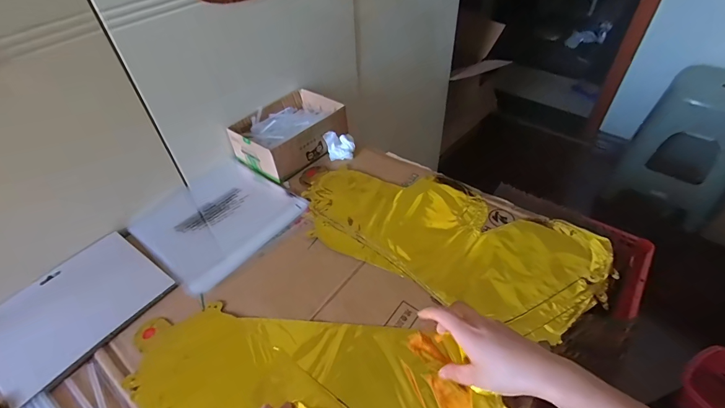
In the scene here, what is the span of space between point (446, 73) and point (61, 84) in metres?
1.137

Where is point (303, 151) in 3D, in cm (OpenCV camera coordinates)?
(-10.4, -9.3, 64.3)

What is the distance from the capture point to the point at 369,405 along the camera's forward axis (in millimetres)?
375

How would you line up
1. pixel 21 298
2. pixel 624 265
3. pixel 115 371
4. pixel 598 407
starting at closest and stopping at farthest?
pixel 598 407
pixel 115 371
pixel 21 298
pixel 624 265

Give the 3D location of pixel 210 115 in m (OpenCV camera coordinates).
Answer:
(-0.290, -0.170, 0.691)

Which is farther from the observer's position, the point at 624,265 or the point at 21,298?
the point at 624,265

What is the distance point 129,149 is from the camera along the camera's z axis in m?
0.634

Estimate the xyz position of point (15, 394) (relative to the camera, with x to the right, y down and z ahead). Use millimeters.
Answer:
(-379, 208, 396)

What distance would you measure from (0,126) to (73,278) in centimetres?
23.3

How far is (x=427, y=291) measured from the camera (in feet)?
1.535

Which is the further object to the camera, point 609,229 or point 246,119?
point 609,229

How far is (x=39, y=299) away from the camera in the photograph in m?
0.486

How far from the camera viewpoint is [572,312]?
17.63 inches

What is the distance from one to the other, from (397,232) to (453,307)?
0.170 meters

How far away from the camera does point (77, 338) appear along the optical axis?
1.533ft

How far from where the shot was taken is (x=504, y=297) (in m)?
0.468

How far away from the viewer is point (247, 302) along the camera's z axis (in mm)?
464

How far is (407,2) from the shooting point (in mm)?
1359

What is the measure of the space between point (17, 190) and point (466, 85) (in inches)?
76.85

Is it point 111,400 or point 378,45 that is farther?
point 378,45

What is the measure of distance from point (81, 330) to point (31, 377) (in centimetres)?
7.0

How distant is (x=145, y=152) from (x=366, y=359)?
53.3cm

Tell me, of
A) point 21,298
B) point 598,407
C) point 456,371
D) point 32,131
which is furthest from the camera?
point 32,131
